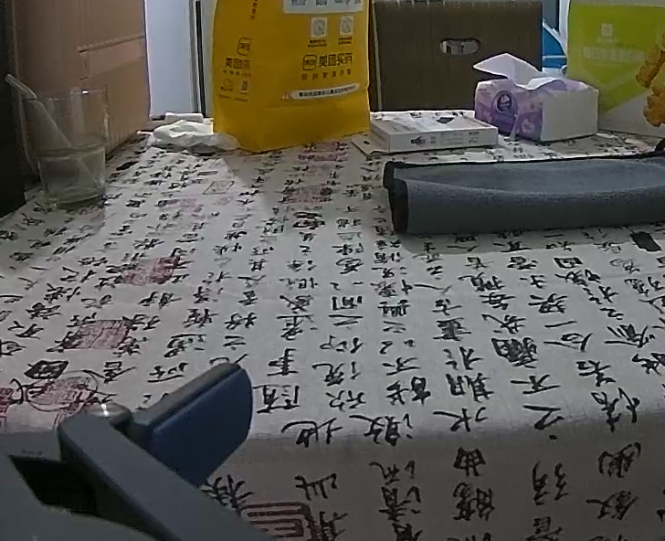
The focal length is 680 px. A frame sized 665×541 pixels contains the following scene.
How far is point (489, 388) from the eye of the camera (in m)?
0.302

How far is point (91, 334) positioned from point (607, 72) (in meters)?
0.703

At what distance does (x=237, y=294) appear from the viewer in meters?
0.417

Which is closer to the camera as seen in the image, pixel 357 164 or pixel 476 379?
pixel 476 379

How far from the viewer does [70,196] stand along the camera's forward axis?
616mm

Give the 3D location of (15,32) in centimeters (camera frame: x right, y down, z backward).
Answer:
(-33.7, -22.9, -62.0)

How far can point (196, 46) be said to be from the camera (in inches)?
148.85

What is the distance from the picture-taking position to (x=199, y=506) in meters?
0.076

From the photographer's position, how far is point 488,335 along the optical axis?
348 mm

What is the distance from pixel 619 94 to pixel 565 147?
13.0 cm

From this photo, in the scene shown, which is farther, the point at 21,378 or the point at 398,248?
the point at 398,248

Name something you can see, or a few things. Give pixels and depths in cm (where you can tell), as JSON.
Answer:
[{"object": "glass", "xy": [65, 146]}, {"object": "grey towel", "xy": [567, 192]}, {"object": "yellow bag", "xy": [293, 23], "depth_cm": 73.3}, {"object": "snack box", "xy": [649, 68], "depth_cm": 75.2}, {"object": "calligraphy-print tablecloth", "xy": [385, 315], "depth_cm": 38.0}]

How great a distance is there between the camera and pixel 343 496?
28.6cm

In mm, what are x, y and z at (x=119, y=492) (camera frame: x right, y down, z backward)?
(-27, 27, -79)

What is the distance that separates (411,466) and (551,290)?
16.6 centimetres

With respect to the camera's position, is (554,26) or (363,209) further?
(554,26)

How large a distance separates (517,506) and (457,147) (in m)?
0.531

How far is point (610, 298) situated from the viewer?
0.375m
